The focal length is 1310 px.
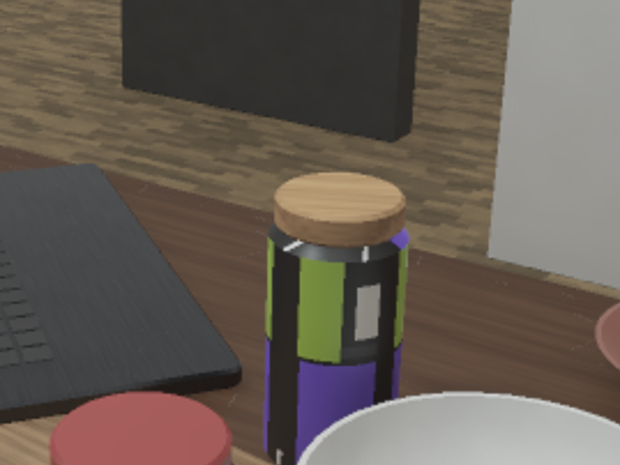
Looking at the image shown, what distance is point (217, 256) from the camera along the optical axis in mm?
868

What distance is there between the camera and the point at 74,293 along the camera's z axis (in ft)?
2.556

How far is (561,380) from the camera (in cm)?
72.9

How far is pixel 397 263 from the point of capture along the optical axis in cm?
58.8

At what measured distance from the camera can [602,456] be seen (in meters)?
0.578

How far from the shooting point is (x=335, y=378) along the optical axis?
596 millimetres

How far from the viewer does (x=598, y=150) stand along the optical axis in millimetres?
2243
